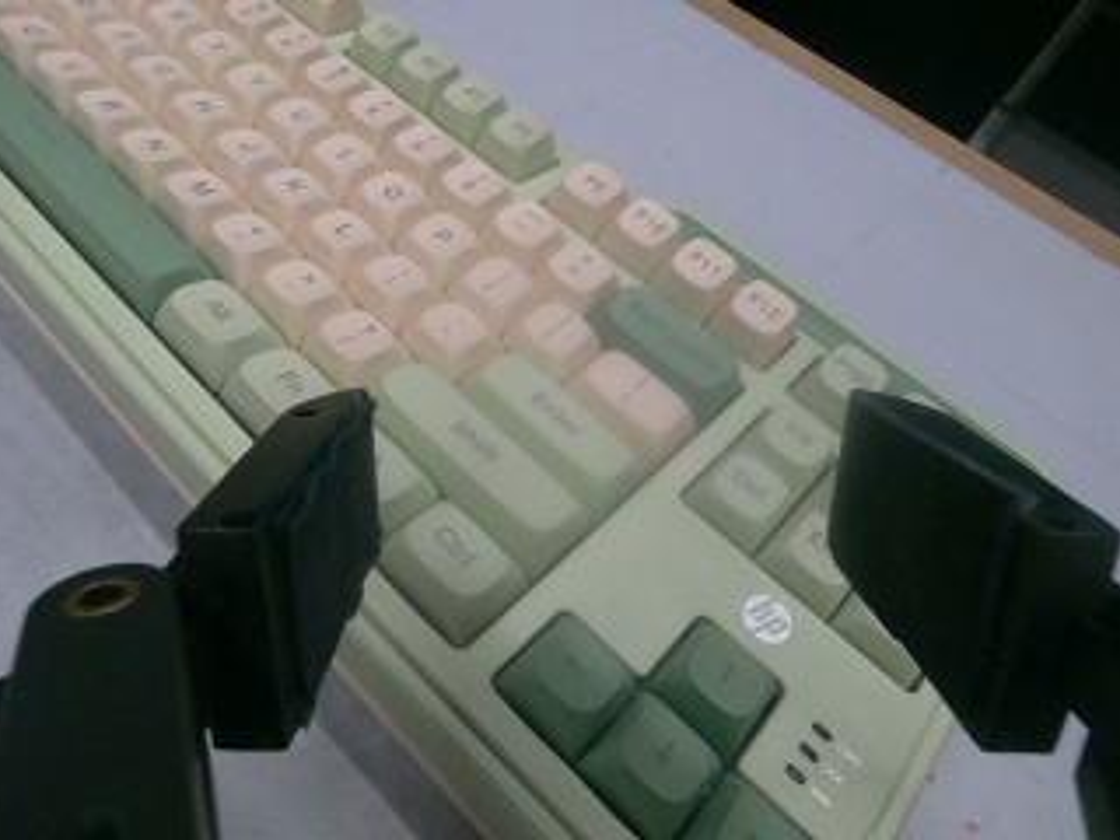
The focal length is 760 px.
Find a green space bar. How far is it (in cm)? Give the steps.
Position in the image: (96, 208)
Edge pixels: (16, 179), (68, 127)
Apparent size = √((68 - 16)² + (179 - 127)²) = 74 px
Physical size ≈ 1.7 cm
Distance = focal length · physical size / apparent size = 760 · 1.7 / 74 = 17.5 cm
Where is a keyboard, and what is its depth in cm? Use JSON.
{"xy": [285, 218], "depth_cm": 17.9}
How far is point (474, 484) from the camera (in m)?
0.144
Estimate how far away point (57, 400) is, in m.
0.164
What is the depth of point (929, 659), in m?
0.082
